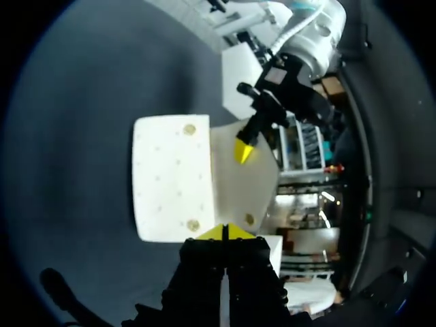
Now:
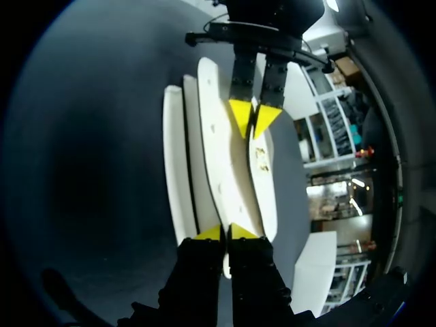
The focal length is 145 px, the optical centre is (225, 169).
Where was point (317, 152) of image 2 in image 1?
[286, 162]
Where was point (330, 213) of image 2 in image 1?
[298, 223]
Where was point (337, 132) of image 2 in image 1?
[309, 146]
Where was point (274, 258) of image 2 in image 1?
hidden
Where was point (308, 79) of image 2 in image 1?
hidden
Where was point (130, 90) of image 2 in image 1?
[108, 116]
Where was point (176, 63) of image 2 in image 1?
[140, 92]
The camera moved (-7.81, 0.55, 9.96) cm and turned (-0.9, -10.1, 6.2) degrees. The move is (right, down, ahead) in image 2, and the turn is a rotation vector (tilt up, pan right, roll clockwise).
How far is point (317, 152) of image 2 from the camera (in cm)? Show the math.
In image 1: (286, 162)
Lens distortion: too large to triangulate
Depth: about 209.5 cm
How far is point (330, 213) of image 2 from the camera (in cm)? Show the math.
In image 1: (298, 223)
Lens distortion: too large to triangulate
Depth: about 312.2 cm
